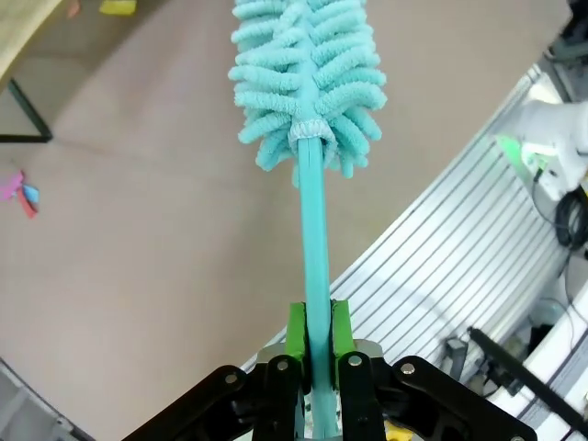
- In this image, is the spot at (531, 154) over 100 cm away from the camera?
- No
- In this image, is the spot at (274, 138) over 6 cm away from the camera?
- Yes
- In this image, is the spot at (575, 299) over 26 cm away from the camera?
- Yes
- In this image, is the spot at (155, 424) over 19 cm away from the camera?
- No
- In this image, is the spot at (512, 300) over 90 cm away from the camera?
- No
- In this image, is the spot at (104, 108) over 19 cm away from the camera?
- Yes
